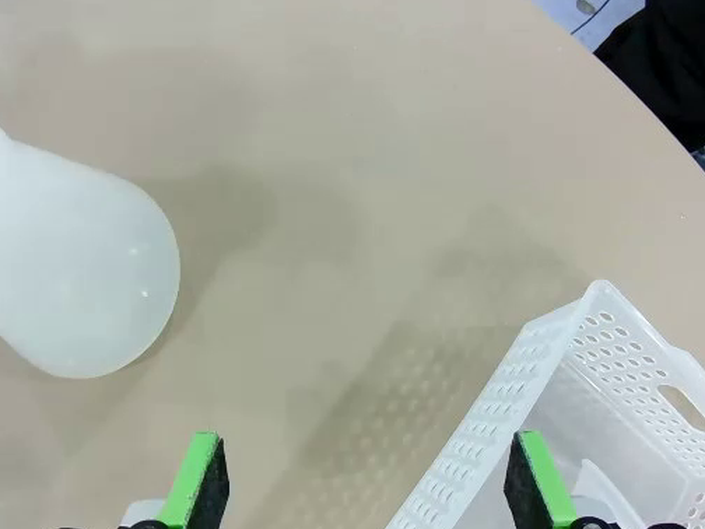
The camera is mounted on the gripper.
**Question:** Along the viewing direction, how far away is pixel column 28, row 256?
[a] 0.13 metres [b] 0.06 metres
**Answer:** [a] 0.13 metres

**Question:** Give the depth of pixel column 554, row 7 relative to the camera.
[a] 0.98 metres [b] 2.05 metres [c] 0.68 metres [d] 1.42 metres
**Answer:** [d] 1.42 metres

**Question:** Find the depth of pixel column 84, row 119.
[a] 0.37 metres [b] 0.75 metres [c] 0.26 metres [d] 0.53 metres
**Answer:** [c] 0.26 metres

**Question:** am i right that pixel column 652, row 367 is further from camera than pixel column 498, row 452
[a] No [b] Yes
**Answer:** [b] Yes

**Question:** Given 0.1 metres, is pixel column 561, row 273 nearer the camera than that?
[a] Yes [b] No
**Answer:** [b] No

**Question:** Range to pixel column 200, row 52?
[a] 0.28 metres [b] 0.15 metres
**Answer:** [a] 0.28 metres

